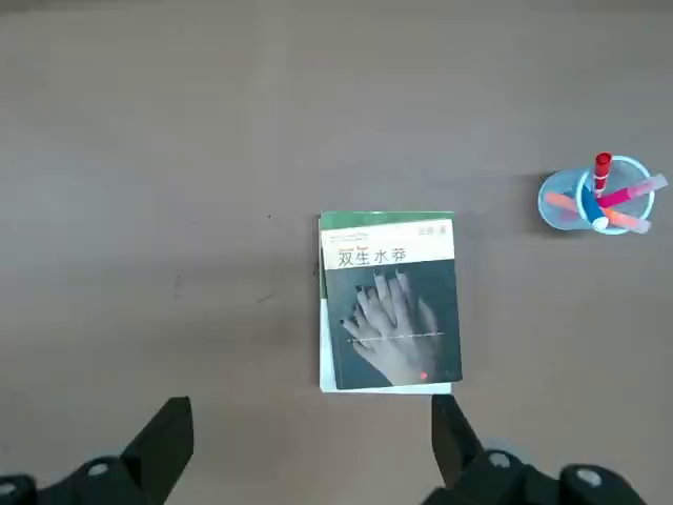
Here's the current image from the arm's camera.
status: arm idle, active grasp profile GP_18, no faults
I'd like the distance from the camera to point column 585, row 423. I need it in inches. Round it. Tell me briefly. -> Approximately 23 inches.
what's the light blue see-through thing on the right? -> It's a cup holding pens or markers.
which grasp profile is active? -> The active grasp profile is GP_18.
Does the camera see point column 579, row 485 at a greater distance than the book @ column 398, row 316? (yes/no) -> No.
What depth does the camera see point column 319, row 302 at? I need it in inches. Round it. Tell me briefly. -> 23 inches or so.
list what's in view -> stacked books, cup of markers, black gripper jaws
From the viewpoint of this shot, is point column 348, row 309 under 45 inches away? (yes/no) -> Yes.
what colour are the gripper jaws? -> The gripper jaws are black.
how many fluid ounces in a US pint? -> 16 US fluid ounces
